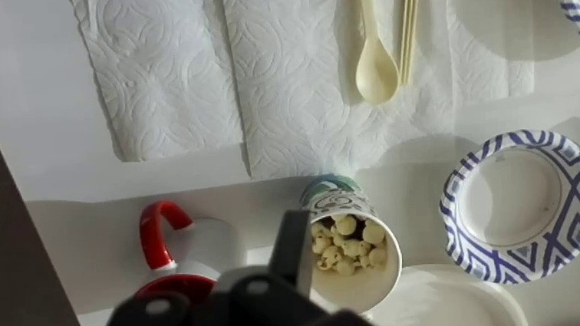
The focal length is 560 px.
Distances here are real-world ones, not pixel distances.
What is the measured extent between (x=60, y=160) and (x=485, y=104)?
366 millimetres

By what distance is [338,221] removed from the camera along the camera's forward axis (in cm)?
44.2

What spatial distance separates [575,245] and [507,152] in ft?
0.341

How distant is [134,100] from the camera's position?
47.8 centimetres

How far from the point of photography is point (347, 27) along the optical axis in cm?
45.3

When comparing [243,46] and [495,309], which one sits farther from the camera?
[495,309]

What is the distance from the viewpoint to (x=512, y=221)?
50.9 centimetres

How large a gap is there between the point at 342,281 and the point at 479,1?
25.3cm

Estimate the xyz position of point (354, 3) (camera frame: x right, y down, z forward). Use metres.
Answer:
(0.052, -0.127, 0.446)

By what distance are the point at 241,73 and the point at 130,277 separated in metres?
0.223

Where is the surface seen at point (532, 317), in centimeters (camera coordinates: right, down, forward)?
(24.9, 15.9, 55.2)

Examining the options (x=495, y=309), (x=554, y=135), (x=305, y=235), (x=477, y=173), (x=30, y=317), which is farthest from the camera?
(x=30, y=317)

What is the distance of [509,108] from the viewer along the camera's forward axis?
1.555 ft

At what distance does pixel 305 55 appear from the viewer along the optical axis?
461mm

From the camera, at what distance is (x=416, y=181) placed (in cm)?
49.9

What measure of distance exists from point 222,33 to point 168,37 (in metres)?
0.042

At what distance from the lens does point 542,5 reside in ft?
1.453

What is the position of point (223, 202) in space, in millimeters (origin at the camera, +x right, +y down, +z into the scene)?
(-58, 35, 514)

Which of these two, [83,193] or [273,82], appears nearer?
[273,82]

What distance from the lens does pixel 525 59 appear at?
1.504 ft

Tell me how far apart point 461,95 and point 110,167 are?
0.307 m

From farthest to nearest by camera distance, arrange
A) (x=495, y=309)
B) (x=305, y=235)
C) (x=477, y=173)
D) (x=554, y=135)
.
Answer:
1. (x=495, y=309)
2. (x=477, y=173)
3. (x=554, y=135)
4. (x=305, y=235)

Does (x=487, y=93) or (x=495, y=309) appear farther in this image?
(x=495, y=309)
